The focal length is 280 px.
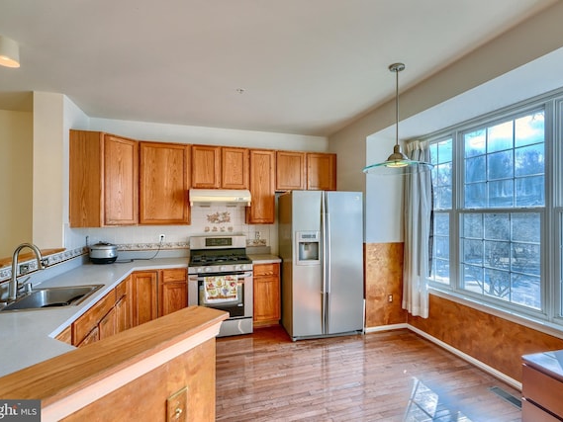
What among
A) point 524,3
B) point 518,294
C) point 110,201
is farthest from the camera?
point 110,201

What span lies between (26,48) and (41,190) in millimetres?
1357

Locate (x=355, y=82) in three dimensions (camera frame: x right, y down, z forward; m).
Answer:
(0.69, -1.19, 2.62)

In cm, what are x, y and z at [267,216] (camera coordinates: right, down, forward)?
(-19, 8, 402)

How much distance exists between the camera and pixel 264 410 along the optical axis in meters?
2.18

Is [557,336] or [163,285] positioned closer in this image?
[557,336]

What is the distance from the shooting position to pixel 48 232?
2.92m

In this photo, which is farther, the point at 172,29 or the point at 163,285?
the point at 163,285

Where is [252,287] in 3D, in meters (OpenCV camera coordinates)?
(-0.36, 0.98, 3.65)

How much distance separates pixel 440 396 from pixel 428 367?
460 mm

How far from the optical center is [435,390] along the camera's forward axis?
2373 millimetres

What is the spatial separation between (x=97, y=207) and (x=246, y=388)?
242 centimetres

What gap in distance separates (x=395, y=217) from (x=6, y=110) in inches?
191

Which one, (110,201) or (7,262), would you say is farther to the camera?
(110,201)

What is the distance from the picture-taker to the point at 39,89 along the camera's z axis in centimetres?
284

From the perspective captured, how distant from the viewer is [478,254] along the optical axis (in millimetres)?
2868

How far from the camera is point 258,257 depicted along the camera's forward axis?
398 cm

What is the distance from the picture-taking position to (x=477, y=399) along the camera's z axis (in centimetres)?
224

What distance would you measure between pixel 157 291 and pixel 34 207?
4.90ft

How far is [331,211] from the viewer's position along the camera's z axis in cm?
346

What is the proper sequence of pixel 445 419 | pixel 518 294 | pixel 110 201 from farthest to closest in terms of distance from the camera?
pixel 110 201 > pixel 518 294 > pixel 445 419

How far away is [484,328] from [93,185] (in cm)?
422

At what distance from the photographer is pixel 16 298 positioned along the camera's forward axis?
196 cm
